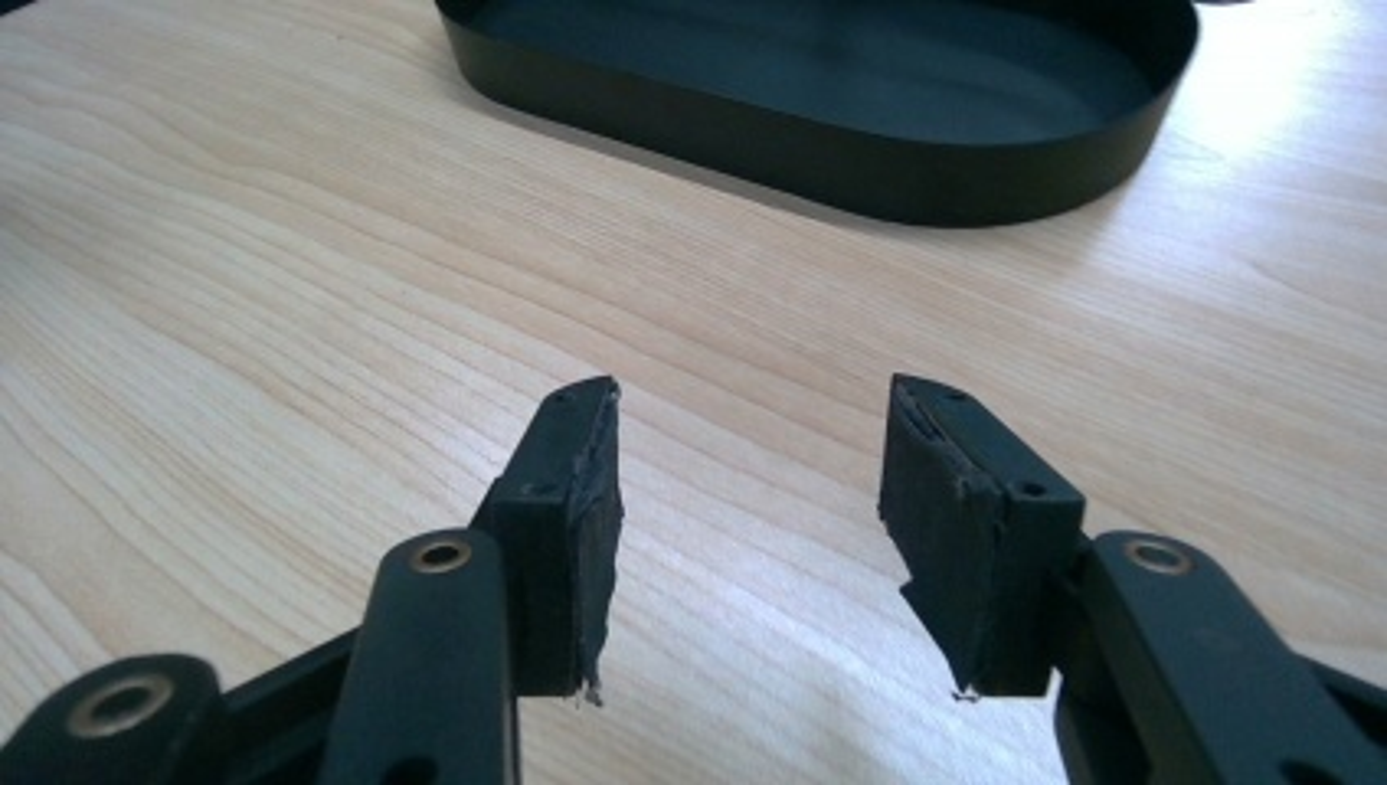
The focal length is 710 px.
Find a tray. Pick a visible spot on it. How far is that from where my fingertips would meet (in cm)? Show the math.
Where the fingertips would meet: at (748, 433), depth ≈ 11.2 cm
Tray: at (960, 112), depth ≈ 25.4 cm
Ahead = object depth − fingertip depth = 25.4 − 11.2 = 14.2 cm
Right of the fingertips ≈ 8.7 cm
Down from the fingertips ≈ -10.7 cm
Total distance = √(ahead² + right² + down²) = √(14.2² + 8.7² + (-10.7)²) = 19.8 cm
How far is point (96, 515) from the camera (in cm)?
18.2
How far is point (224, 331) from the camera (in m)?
0.220
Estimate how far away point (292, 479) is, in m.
0.184
